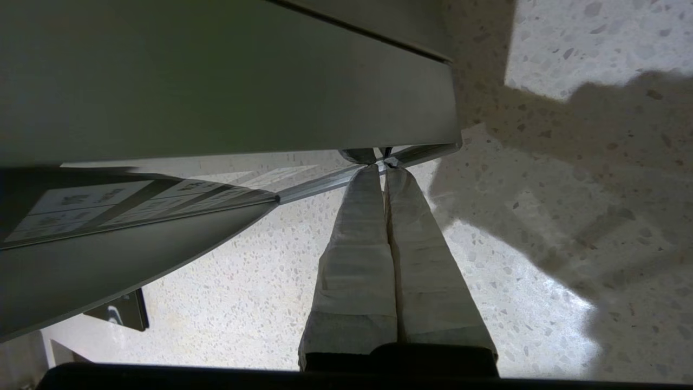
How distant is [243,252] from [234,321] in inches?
2.84

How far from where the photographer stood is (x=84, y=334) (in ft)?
2.267

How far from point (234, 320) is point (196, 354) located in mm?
103

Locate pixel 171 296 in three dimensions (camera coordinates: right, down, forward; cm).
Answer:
(-18.9, 10.9, 37.3)

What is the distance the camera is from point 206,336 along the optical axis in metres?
0.336

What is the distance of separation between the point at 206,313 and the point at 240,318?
60mm

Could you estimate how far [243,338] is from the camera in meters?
0.292

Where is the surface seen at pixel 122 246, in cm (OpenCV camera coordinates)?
(-8.2, 1.9, 12.7)

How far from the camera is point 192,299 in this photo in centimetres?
34.2

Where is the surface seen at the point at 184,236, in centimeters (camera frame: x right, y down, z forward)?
(-6.9, 1.8, 14.7)

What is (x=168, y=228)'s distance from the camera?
0.464 feet

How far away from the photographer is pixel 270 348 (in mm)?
268

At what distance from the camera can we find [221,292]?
30.2cm

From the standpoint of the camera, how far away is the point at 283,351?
10.15 inches

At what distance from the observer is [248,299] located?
0.896 feet
